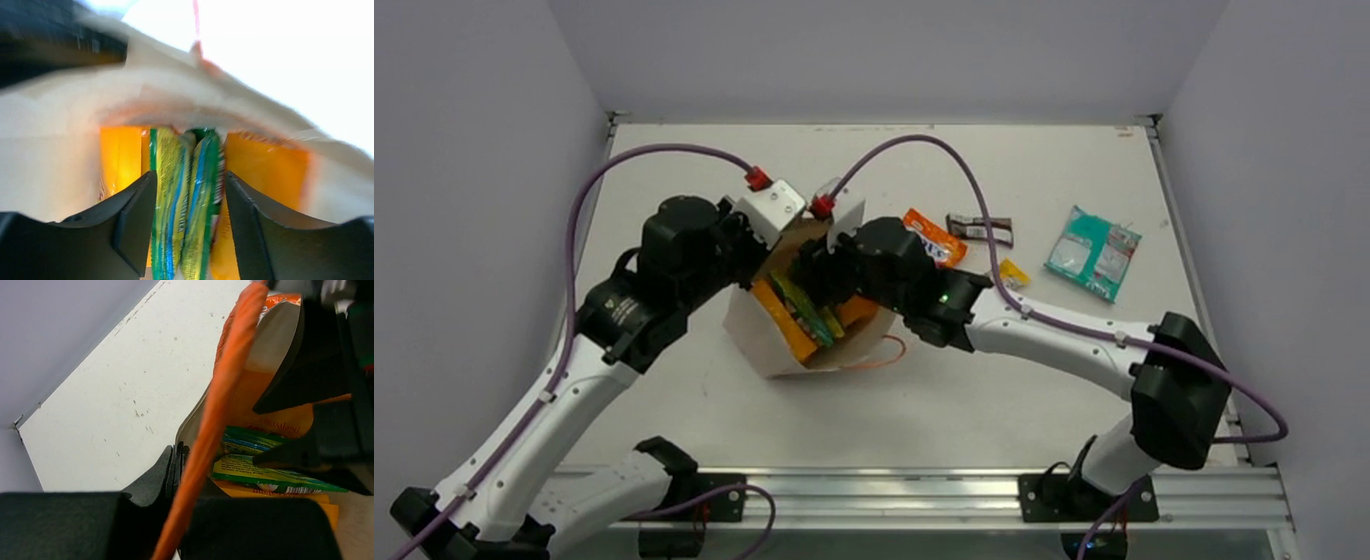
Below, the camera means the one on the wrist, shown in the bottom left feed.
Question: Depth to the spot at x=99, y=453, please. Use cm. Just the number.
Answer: 51.6

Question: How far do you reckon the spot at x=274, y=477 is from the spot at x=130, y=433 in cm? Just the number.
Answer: 34.1

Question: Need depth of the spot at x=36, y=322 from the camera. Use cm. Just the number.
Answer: 51.4

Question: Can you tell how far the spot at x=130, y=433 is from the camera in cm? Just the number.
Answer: 49.8

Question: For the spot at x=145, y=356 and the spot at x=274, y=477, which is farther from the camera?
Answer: spot at x=145, y=356

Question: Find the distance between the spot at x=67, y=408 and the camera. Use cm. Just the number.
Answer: 58.7

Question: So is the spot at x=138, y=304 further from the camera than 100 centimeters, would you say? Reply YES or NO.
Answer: NO

